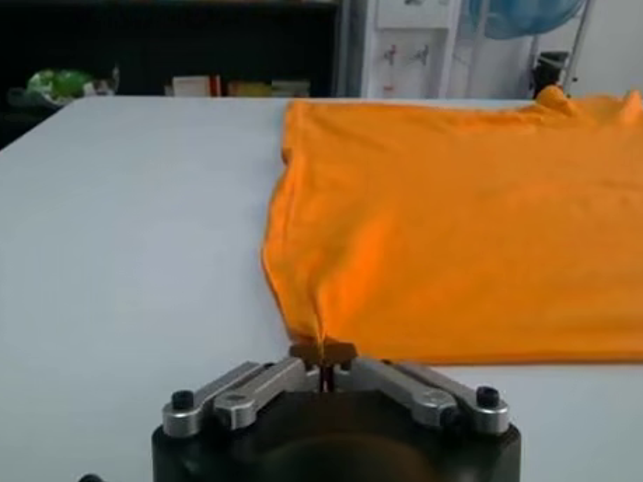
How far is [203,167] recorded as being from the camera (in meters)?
0.390

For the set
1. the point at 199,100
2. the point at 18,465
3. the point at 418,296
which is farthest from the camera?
the point at 199,100

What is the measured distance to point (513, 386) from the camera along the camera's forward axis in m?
0.209

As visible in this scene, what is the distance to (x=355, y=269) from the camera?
0.890 ft

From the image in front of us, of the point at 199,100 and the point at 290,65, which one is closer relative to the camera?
the point at 199,100

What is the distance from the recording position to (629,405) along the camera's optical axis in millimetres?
202

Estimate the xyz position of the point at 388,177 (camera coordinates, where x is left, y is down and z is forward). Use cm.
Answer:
(-5.5, -5.3, 38.7)

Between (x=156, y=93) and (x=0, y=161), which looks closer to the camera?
(x=0, y=161)

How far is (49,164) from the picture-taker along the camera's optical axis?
387 millimetres

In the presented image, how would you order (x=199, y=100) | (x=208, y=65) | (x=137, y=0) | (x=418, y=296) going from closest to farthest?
(x=418, y=296) → (x=199, y=100) → (x=137, y=0) → (x=208, y=65)

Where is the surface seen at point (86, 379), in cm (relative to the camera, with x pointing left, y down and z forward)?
(10.6, 6.2, 20.1)

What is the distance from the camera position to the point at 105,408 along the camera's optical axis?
0.189m

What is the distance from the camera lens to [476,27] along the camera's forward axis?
5.386 feet

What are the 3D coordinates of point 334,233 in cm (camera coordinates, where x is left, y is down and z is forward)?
(-0.8, -0.5, 30.7)

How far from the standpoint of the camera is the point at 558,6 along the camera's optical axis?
1.432 metres

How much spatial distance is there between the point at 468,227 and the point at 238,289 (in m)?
0.167

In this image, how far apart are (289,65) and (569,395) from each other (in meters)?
1.796

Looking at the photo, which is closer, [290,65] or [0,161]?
[0,161]

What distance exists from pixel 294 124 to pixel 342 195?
158 mm

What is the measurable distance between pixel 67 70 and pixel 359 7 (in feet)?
3.793

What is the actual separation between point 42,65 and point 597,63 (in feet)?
7.393

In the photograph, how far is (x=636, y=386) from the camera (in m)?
0.211

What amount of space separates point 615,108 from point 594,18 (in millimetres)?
1652
